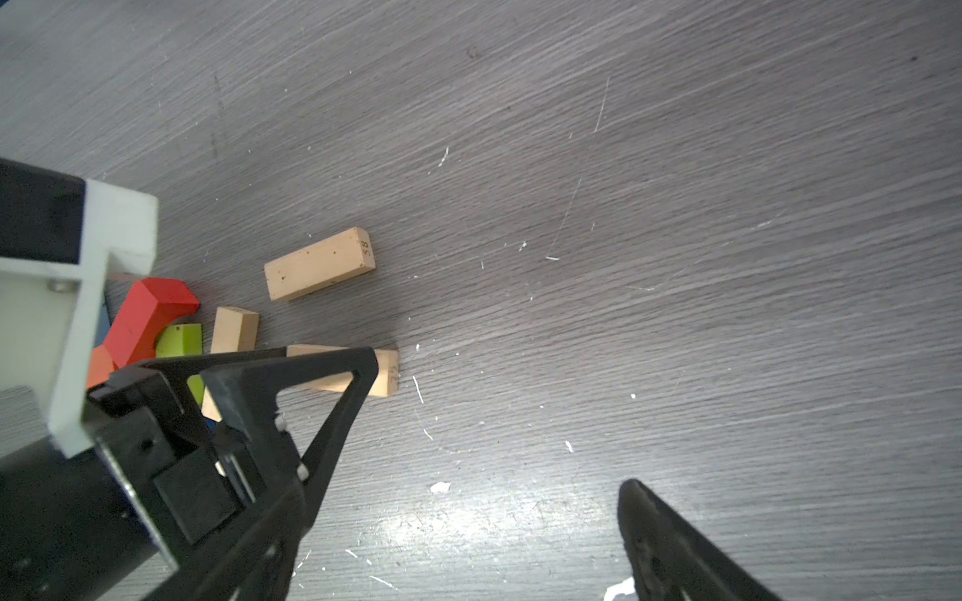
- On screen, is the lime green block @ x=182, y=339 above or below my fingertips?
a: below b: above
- b
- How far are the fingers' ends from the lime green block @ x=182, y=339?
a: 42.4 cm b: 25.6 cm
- b
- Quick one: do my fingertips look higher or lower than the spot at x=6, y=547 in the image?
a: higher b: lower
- a
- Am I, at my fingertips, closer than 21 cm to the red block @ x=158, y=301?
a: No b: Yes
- a
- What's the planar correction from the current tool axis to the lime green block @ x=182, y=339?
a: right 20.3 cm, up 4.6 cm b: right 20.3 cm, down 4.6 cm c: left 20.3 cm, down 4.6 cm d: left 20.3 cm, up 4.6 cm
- c
